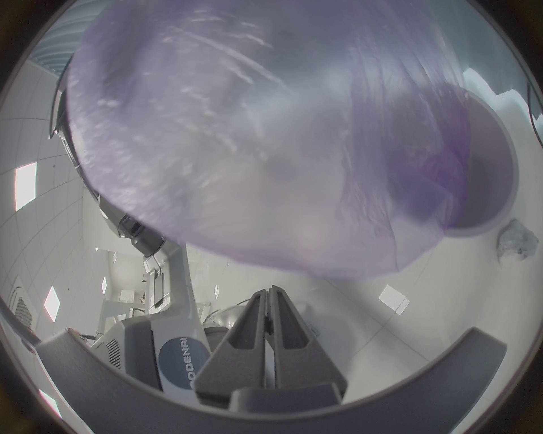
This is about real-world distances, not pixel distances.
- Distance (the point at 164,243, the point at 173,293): 5.8 inches.
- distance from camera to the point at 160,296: 9.4 inches.
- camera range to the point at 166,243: 12.9 inches.
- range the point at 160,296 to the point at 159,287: 1.2 inches.
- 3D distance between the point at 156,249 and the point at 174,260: 2.5 inches.
